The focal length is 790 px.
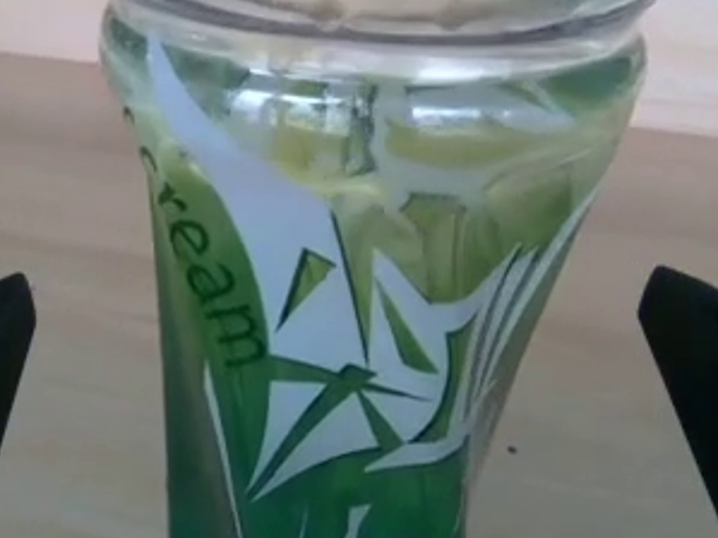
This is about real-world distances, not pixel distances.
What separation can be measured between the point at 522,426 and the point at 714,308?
0.542ft

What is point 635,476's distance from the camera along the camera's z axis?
0.837 ft

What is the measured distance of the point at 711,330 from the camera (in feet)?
0.358

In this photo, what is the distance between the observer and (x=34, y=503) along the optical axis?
226 millimetres

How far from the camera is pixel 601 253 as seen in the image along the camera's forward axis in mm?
366

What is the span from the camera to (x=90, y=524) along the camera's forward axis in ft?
0.725

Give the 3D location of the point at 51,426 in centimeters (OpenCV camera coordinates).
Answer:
(-10.3, 5.3, 25.3)

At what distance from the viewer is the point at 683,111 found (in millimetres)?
485

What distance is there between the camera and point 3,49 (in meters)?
0.557

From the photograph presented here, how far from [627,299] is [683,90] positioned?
0.644 feet

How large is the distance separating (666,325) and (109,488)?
0.176 metres

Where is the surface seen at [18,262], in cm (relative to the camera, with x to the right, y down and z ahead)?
(-14.9, -0.3, 33.1)

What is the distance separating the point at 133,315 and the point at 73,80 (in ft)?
0.895

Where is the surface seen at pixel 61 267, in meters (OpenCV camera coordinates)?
(-0.129, -0.001, 0.330)

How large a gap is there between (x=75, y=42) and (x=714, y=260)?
42.7cm

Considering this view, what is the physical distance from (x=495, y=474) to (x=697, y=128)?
31.8 cm

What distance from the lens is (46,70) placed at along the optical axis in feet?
1.724

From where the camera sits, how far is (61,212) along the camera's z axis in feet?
1.212
